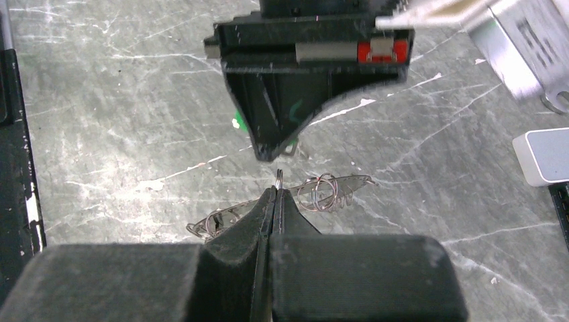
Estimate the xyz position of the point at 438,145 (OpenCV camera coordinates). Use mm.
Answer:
(196, -19, 382)

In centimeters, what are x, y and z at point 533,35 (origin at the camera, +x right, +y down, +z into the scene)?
(9.2, -4.7, 10.9)

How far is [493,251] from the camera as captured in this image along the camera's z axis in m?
0.341

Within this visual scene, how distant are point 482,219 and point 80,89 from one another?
540 mm

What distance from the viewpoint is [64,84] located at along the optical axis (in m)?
0.383

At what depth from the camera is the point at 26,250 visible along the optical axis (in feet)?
1.032

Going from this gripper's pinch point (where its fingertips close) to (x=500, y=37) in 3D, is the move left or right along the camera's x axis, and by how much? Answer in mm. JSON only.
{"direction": "right", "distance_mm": 89}

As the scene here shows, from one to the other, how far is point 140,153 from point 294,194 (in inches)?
7.72

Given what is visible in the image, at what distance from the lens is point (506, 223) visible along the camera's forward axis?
353 millimetres

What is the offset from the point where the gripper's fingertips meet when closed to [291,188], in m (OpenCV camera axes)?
(0.008, 0.016, 0.203)

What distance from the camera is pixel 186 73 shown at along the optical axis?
0.397 m

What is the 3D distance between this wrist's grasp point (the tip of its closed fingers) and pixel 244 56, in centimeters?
7.5

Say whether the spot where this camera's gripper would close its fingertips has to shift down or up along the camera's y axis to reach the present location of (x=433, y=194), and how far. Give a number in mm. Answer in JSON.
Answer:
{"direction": "down", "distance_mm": 24}

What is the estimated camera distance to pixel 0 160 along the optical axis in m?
0.344

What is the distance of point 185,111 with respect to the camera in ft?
1.244

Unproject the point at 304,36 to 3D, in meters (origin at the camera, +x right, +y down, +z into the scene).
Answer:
(0.007, -0.056, 0.131)

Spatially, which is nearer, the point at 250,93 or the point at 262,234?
the point at 262,234

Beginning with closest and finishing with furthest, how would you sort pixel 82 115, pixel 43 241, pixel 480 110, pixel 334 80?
pixel 334 80 < pixel 43 241 < pixel 82 115 < pixel 480 110

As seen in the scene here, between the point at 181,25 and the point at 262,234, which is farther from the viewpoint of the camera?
the point at 181,25

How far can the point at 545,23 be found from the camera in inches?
4.20

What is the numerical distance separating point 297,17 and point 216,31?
0.130ft

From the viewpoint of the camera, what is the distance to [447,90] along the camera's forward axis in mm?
411

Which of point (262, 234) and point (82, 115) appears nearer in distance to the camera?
point (262, 234)

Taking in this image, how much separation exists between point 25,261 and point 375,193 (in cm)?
39.9

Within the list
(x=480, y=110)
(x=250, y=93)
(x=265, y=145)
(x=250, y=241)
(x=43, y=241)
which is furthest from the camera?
(x=480, y=110)

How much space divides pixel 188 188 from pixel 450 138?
34.3cm
